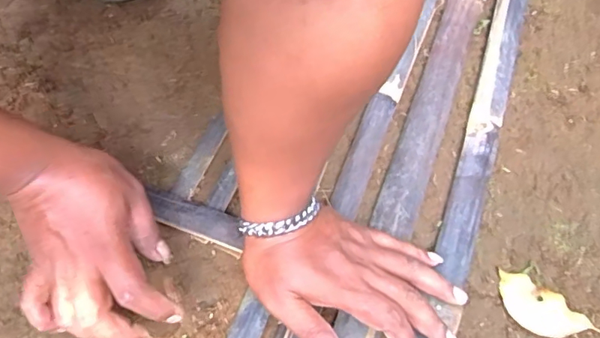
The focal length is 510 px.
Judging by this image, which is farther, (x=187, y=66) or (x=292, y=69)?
(x=187, y=66)

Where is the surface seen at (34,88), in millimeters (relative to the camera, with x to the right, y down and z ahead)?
(-277, -84, 521)

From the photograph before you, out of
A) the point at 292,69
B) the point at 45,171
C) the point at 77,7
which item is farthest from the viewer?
the point at 77,7

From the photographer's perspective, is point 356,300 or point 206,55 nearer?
point 356,300

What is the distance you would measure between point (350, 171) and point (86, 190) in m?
0.239

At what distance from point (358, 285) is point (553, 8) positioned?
457mm

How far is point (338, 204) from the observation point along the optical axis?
1.483 ft

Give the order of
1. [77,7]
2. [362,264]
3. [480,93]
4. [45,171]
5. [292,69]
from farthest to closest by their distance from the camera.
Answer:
[77,7], [480,93], [362,264], [45,171], [292,69]

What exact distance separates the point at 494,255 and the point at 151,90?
0.370 m

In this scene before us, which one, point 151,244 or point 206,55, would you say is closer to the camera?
point 151,244

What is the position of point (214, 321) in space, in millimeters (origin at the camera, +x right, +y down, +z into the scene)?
(-71, 125, 410)

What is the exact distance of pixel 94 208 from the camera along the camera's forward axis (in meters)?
0.345

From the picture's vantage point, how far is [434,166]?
49.1 cm

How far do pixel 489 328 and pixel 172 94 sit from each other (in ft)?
1.213

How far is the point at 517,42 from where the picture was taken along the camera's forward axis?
1.889ft

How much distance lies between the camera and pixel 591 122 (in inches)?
21.09

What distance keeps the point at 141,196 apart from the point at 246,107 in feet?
0.465

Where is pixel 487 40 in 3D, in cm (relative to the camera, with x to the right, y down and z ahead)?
(21.1, -14.6, 58.5)

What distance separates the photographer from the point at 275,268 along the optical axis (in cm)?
36.6

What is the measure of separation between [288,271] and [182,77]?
27.5 cm

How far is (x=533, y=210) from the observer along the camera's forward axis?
0.478 m

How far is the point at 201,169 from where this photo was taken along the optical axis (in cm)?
47.9

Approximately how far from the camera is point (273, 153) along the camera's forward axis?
11.85 inches
